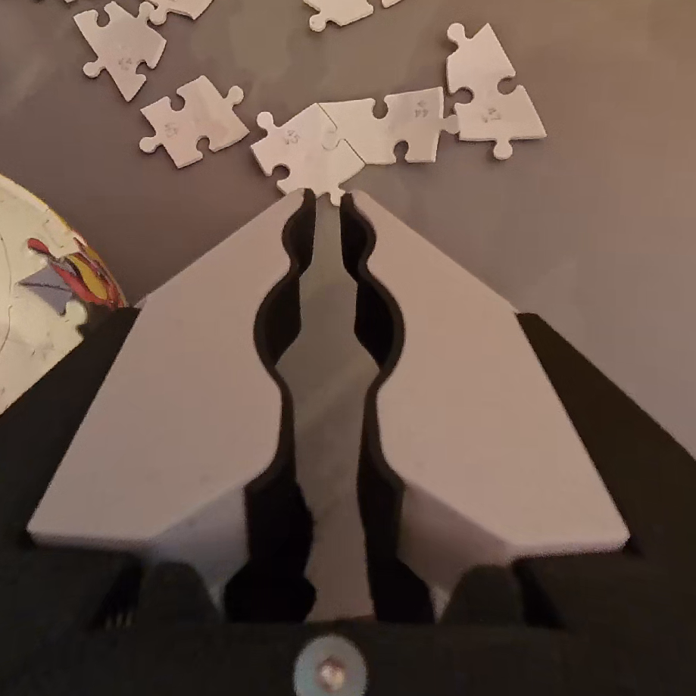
Does the surface at (152, 686) appear deeper in the image than the surface at (226, 548)?

No.

Tell me the distance from the viewpoint to the surface at (359, 423). Use a full sentence.

In camera coordinates, the surface at (359, 423) has a depth of 194mm.

Could you estimate how far the surface at (485, 683) is from the camera? Use a full sentence.

Looking through the camera, the surface at (485, 683) is about 55mm away.

How far is the surface at (271, 198) from the surface at (152, 686)? Use a full sentence.

The 3D distance between the surface at (271, 198) and the surface at (152, 686) comes to 164mm.

